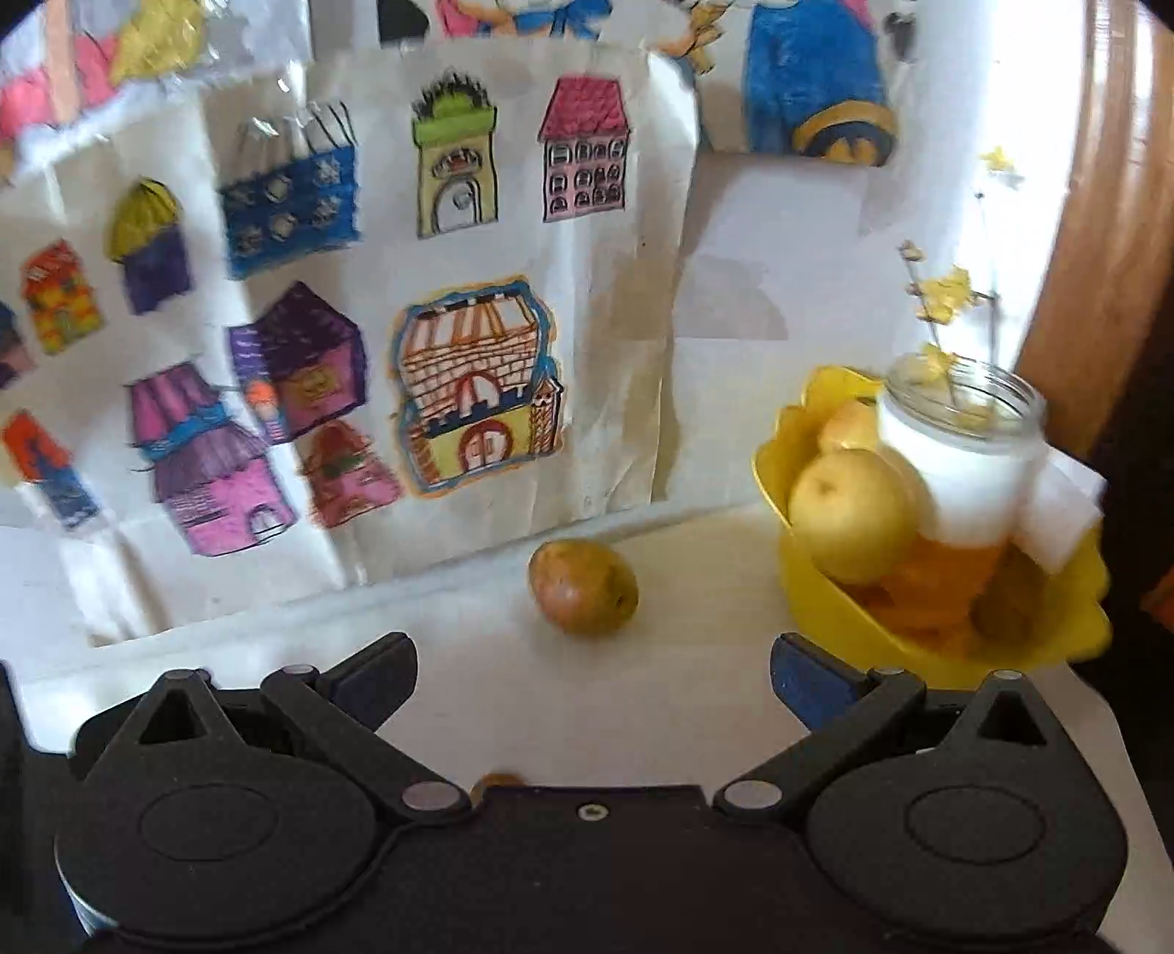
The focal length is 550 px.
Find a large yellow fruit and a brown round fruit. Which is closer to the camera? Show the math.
Large yellow fruit: pixel (853, 514), depth: about 18.6 cm
Brown round fruit: pixel (580, 584), depth: about 27.6 cm
Comparison: 18.6 < 27.6
Closer to the camera: large yellow fruit
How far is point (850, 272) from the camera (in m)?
0.262
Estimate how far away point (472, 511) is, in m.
0.285
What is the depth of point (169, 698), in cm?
6.3
